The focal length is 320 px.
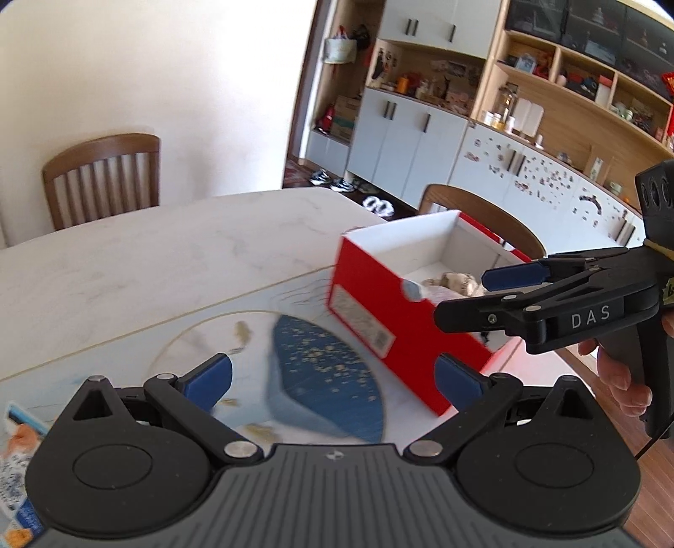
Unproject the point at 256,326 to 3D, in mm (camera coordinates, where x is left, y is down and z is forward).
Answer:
(91, 51, 361)

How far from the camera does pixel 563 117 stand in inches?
57.49

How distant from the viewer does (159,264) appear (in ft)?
1.325

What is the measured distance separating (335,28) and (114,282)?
3.072 metres

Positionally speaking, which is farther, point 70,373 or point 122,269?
point 122,269

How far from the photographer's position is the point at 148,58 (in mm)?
723

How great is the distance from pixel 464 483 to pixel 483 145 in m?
2.126

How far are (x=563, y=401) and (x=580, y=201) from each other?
1931mm

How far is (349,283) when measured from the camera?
363mm

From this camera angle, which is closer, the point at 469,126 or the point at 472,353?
the point at 472,353

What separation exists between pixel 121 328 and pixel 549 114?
2.395 meters

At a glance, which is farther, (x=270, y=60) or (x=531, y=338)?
(x=270, y=60)

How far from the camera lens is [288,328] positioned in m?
0.370

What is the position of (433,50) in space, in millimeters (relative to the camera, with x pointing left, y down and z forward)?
(-752, -1757, 1843)

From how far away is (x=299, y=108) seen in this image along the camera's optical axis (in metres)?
2.826

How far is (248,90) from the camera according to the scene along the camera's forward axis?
3.449 ft

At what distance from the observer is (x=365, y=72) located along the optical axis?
236.3 cm

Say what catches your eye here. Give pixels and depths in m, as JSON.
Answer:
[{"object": "box", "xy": [379, 321], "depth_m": 0.341}, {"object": "mat", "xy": [320, 367], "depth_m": 0.334}]
